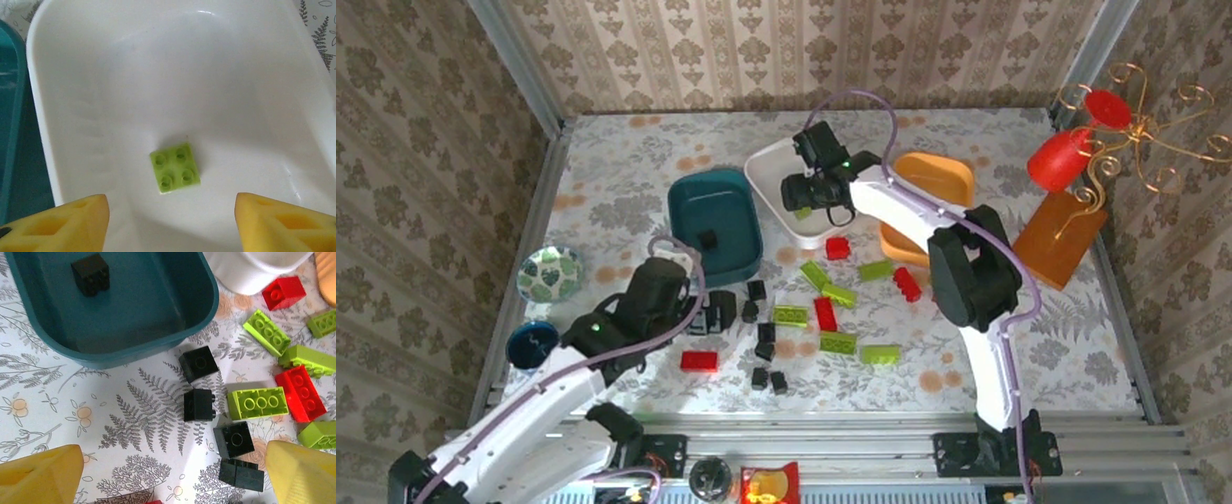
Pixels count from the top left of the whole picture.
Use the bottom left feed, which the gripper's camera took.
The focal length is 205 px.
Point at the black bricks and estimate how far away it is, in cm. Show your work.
Location: (200, 405)
Edge pixels: (200, 389), (200, 420)
Span in pixels = 420 − 389 = 31 px
Real span ≈ 3.0 cm
Distance from the camera = focal length × real span ÷ span in pixels = 205 × 3.0 ÷ 31 = 19.8 cm
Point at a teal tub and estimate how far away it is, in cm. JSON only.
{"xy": [158, 330], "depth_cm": 23.7}
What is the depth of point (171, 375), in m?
0.23
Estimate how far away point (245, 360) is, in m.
0.26
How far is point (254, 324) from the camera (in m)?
0.27
